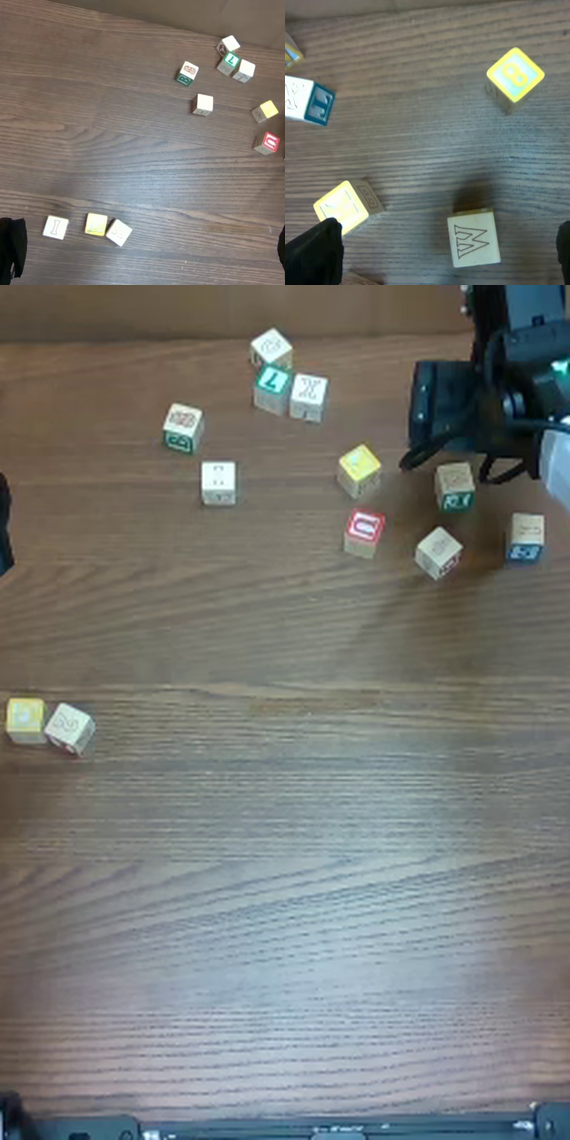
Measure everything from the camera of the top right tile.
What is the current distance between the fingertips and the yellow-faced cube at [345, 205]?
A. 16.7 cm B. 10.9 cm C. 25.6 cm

B.

